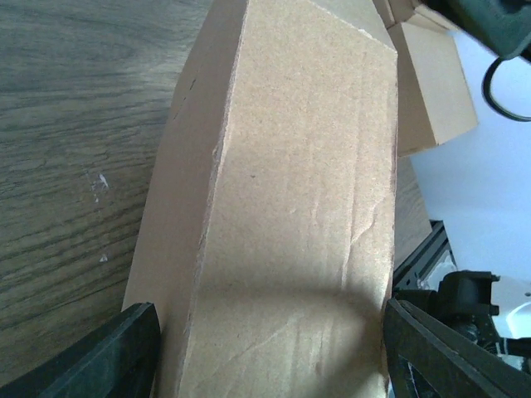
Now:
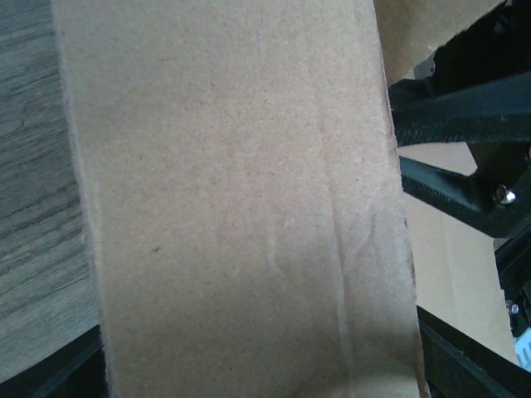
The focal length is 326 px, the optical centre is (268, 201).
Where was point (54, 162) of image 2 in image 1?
[65, 197]
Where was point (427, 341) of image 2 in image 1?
on the gripper
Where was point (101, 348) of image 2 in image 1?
on the gripper
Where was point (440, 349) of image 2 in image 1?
on the gripper
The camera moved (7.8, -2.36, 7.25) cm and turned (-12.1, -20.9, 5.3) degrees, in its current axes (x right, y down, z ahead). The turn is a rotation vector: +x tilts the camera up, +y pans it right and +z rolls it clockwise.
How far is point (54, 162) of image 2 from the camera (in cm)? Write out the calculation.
Match in image 1: (65, 197)
Lens distortion: small
With the camera's turn undone = (65, 197) rotated by (12.1, 20.9, -5.3) degrees = (200, 143)
Shift in x = 200 - 54 = 146 px
Pixels from centre = 200 - 268 = -68 px
Depth = (focal length * move right - pixels from centre * move ahead) / shift = (326 * 7.8 - (-68) * 7.25) / 146 = (2542.8 - (-493)) / 146 = 3035.8 / 146 = 20.8 cm
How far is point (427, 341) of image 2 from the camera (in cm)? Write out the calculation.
Match in image 1: it moves with the camera, so can't triangulate
Depth by eye ~ 7.0 cm
